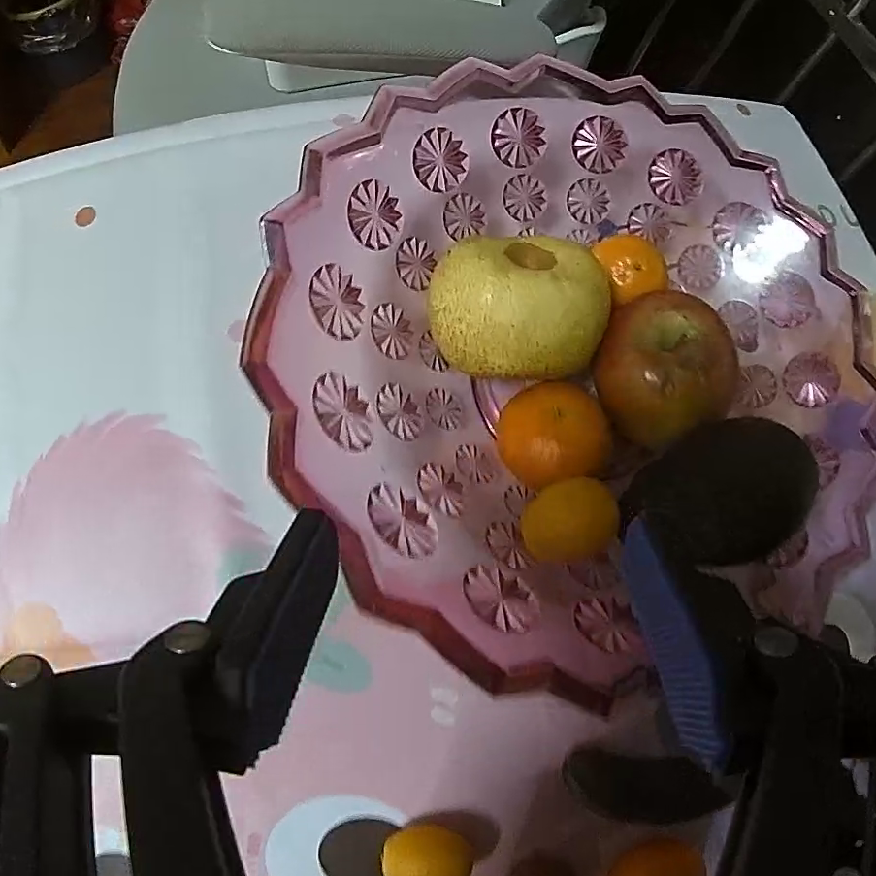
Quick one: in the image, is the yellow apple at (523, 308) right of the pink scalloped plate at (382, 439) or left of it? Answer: Right.
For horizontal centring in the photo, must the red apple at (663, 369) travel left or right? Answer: Left.
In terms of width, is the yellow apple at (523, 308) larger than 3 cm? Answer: Yes.
